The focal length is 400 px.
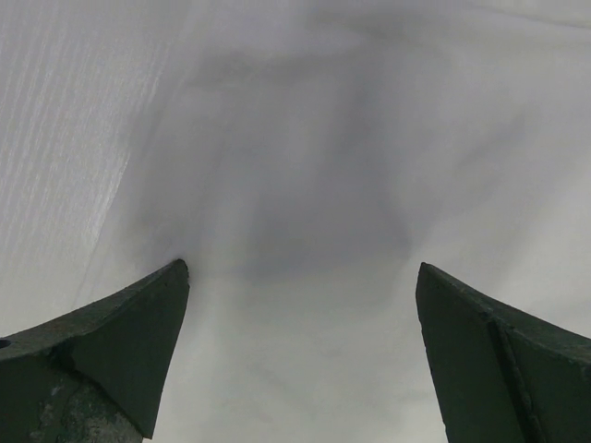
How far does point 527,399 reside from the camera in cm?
7.5

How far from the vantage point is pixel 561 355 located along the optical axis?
0.069 metres

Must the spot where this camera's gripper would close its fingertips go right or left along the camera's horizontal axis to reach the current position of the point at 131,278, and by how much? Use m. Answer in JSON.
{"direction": "left", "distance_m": 0.064}

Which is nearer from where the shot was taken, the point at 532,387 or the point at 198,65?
the point at 532,387

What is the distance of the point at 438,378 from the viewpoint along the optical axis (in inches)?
4.86

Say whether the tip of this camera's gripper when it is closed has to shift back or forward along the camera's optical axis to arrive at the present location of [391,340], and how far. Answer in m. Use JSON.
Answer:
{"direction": "forward", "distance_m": 0.023}

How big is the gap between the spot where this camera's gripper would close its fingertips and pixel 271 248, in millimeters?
14

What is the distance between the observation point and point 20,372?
61 mm

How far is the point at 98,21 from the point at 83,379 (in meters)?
0.104

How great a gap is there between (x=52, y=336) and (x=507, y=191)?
155mm

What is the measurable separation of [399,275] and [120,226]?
109mm

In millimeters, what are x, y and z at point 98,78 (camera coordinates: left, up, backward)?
(63, 45, -128)

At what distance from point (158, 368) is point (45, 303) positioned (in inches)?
2.49

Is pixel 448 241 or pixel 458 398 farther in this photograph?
pixel 448 241

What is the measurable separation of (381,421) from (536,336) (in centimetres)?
12.9

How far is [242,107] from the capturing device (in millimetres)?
134

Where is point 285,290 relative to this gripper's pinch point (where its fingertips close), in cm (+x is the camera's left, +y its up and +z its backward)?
(0.6, -0.9, -1.0)

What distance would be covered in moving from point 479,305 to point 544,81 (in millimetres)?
92

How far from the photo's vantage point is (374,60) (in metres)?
0.133

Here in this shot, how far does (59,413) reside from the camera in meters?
0.071

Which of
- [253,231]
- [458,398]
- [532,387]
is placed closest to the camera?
[532,387]

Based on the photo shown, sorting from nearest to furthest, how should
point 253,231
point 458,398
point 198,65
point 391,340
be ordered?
point 458,398
point 198,65
point 253,231
point 391,340

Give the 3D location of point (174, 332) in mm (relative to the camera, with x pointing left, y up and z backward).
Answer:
(41, -37, -134)

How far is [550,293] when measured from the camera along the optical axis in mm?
172

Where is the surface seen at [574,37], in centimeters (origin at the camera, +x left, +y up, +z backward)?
(-9.8, 6.5, -13.7)

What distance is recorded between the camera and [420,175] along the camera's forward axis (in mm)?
148

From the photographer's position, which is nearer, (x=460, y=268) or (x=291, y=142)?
(x=291, y=142)
